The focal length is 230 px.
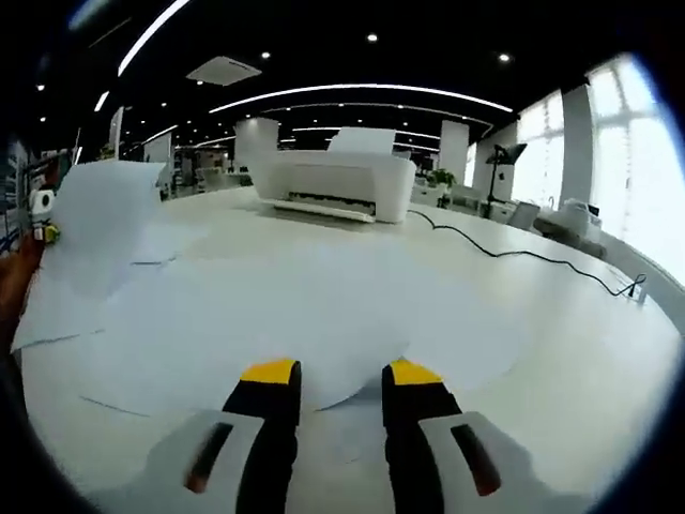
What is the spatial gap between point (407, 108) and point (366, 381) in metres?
5.736

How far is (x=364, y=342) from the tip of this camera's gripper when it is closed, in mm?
22

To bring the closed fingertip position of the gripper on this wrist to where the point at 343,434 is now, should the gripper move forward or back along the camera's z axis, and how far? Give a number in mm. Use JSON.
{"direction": "back", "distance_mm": 44}

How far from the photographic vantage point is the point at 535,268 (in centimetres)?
32.9

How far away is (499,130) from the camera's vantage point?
367.6cm

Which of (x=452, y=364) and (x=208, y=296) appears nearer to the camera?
(x=452, y=364)

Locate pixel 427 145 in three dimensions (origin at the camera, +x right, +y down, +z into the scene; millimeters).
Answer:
(2286, -3076, 5113)

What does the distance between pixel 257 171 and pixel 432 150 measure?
19.522 ft

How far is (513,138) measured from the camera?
118.32 inches

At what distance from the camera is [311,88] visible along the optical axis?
3458mm

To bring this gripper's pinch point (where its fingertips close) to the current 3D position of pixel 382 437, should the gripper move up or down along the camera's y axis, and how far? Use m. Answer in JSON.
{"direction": "down", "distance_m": 0.029}

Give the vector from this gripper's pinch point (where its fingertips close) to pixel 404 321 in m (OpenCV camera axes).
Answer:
(0.039, -0.006, 0.046)

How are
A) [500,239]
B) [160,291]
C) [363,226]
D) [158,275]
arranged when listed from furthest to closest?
[500,239], [363,226], [158,275], [160,291]

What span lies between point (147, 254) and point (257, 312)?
9.38 inches

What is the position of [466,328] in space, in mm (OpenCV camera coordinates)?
(107, 58, 166)

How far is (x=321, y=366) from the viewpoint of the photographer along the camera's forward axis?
0.411ft

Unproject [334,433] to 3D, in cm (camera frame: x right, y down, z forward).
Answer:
(-0.3, 8.2, 8.4)

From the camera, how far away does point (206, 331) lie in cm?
13.7

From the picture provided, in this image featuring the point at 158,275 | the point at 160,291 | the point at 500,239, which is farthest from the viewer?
the point at 500,239

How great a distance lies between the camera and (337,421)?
9.1cm

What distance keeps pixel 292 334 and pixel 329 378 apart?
4.5 cm

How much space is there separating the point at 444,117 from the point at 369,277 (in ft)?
19.590

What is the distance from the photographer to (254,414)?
61 millimetres

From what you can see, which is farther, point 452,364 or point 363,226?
point 363,226

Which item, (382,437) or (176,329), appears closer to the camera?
(382,437)

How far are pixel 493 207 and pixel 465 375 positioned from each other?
9.876 feet

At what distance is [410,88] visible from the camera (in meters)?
2.969
